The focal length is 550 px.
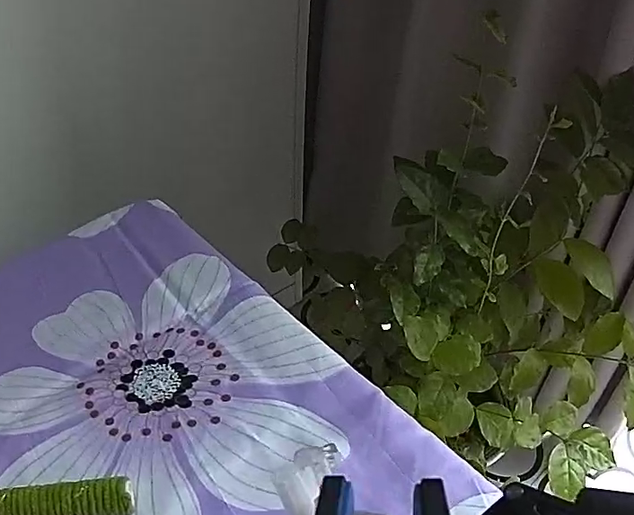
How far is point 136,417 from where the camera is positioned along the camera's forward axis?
332 millimetres

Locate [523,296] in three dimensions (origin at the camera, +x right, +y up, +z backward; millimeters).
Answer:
(249, -43, -637)

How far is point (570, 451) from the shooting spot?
1.616 feet

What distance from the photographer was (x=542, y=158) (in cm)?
62.9

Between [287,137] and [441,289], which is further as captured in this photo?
[287,137]

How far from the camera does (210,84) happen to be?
76.3cm

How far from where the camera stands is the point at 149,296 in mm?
420

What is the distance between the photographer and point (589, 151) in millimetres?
590

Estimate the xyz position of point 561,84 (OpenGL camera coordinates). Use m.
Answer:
(0.293, 0.226, -0.618)

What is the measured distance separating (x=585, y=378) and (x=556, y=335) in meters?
0.140

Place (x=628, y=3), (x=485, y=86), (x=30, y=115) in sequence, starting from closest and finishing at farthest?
(x=628, y=3)
(x=30, y=115)
(x=485, y=86)

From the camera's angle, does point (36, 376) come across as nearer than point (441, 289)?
Yes

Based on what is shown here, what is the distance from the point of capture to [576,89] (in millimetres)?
571

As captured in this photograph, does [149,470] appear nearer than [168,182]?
Yes

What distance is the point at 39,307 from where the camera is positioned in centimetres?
41.1

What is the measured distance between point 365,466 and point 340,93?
731 mm

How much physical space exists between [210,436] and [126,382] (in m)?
0.076

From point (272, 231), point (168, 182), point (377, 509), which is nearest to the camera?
point (377, 509)

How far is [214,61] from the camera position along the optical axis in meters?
0.748

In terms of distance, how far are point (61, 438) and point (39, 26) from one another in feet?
1.567

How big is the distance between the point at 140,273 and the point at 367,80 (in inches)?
22.30

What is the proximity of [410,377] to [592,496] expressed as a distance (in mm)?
546

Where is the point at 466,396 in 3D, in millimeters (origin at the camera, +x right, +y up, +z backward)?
(172, -159, -605)
